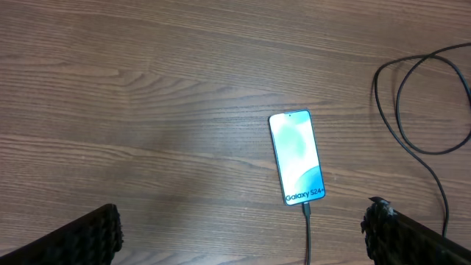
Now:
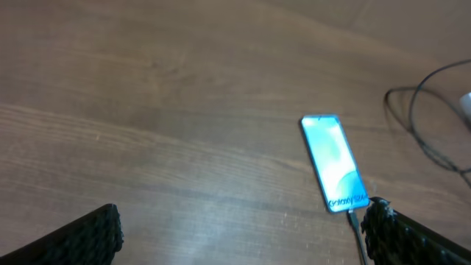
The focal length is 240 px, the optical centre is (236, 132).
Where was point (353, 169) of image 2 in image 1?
[316, 164]
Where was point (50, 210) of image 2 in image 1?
[62, 217]
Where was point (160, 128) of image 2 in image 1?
[134, 141]
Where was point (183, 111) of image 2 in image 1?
[153, 121]
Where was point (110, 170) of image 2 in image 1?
[98, 184]
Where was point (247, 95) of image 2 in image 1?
[216, 94]
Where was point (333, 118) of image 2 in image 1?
[306, 112]
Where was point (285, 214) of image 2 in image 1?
[245, 207]
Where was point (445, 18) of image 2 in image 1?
out of view
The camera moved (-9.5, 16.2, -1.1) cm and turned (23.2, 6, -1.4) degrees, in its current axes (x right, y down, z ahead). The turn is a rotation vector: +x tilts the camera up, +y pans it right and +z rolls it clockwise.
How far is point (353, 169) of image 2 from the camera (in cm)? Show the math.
In image 1: (316, 164)
Lens distortion: small
Corrected for the turn = (316, 164) rotated by (-23.2, -6, 1.4) degrees = (296, 274)
Parallax in y = 274 - 169 = 105 px
Pixels from centre = 274 - 132 = 142 px
Depth = (focal length * move down - pixels from centre * move ahead) / parallax = (240 * 16.2 - 142 * (-1.1)) / 105 = (3888 - (-156.2)) / 105 = 4044.2 / 105 = 38.5 cm
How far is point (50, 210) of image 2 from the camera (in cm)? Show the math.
In image 1: (62, 217)
Lens distortion: small
Corrected for the turn = (62, 217) rotated by (-23.2, -6, 1.4) degrees = (-46, 366)
Parallax in y = 366 - 210 = 156 px
Pixels from centre = 366 - 132 = 234 px
Depth = (focal length * move down - pixels from centre * move ahead) / parallax = (240 * 16.2 - 234 * (-1.1)) / 156 = (3888 - (-257.4)) / 156 = 4145.4 / 156 = 26.6 cm
